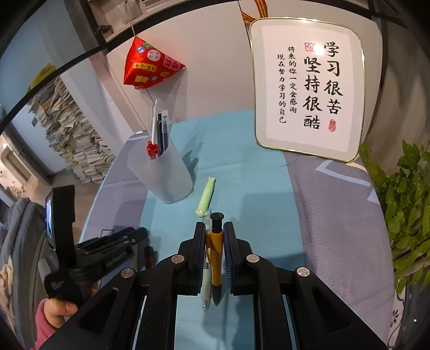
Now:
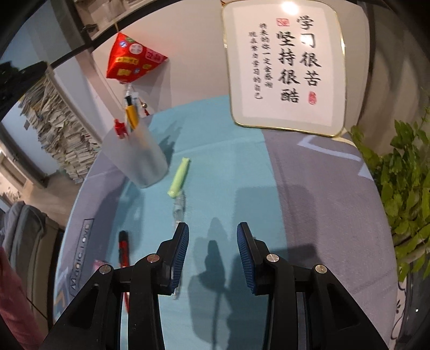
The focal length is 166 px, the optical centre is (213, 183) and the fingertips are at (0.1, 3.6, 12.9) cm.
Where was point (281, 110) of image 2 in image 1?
[303, 135]
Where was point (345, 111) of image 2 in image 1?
[360, 138]
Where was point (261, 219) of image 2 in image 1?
[283, 240]
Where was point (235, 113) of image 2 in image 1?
[259, 135]
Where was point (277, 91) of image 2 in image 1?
[300, 117]
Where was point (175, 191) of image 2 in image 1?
[203, 210]
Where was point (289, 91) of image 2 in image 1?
[312, 117]
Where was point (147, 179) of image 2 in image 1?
[173, 196]
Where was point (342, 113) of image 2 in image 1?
[357, 141]
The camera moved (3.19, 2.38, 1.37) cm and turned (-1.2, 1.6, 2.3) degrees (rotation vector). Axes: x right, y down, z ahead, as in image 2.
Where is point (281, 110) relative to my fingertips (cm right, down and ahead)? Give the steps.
Same point in image 1: (303, 135)
Lens distortion: too large to triangulate
Depth by eye ≈ 22.5 cm
Right of the camera ≈ 10.6 cm
Down from the camera ≈ -11.4 cm
Offset = (right, down, depth) - fingertips = (10.6, -11.4, 22.5) - (0.1, 3.6, 12.9) = (10.5, -15.0, 9.6) cm
Would the fingertips close on that exact spot? no
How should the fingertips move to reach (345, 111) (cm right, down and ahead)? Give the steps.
Same point in image 1: (360, 138)
Lens distortion: too large to triangulate
Depth by eye ≈ 17.5 cm
Right of the camera ≈ 20.1 cm
Down from the camera ≈ -11.0 cm
Offset = (right, down, depth) - fingertips = (20.1, -11.0, 17.5) - (0.1, 3.6, 12.9) = (20.0, -14.6, 4.6) cm
Would the fingertips close on that exact spot? no
